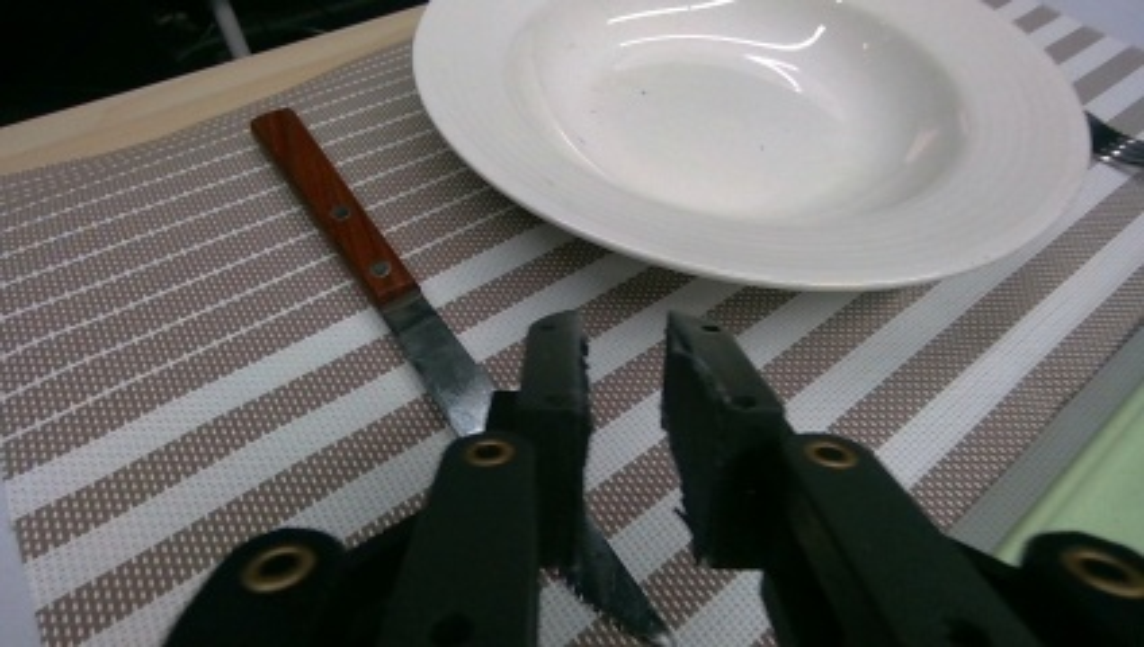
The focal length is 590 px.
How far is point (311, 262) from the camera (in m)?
0.17
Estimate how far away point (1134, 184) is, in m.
0.21
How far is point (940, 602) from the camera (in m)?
0.05
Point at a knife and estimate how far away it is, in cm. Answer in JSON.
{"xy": [460, 384], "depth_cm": 15.0}
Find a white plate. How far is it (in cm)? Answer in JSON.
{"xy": [808, 144], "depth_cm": 20.6}
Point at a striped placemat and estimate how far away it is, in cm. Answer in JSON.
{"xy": [219, 416], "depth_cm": 14.3}
